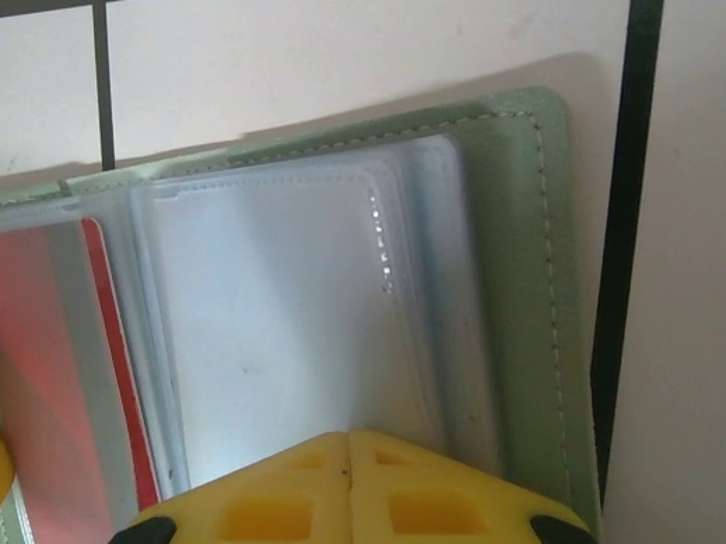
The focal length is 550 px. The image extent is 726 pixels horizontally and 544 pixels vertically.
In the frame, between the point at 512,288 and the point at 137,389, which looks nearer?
the point at 512,288

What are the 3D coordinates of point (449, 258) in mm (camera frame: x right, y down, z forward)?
(13, -2, 82)

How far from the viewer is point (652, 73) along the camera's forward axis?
72 mm

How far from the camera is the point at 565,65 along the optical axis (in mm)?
76

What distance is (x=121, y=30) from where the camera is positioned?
0.107 meters

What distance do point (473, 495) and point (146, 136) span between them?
0.293 ft

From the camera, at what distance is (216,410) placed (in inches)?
4.16

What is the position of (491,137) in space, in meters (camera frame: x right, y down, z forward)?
(0.019, -0.019, 0.080)

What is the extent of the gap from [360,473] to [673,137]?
2.38 inches

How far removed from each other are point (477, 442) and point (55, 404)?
0.099m

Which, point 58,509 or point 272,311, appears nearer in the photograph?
point 272,311

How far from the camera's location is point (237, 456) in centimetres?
10.6

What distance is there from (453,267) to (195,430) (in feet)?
0.206

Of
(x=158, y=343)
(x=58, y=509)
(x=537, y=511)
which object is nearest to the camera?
(x=537, y=511)

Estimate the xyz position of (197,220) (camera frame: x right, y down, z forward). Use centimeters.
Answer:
(-3.0, -0.9, 9.9)

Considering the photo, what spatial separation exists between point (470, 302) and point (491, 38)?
3.8 centimetres

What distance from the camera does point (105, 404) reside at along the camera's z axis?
0.119 m

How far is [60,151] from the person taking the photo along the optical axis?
0.120 m

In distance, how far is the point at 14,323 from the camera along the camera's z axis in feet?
0.422

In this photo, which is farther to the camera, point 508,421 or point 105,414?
point 105,414

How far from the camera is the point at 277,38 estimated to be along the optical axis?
0.093 m

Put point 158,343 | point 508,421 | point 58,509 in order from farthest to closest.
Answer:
point 58,509 → point 158,343 → point 508,421

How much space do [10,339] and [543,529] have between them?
12.7 cm
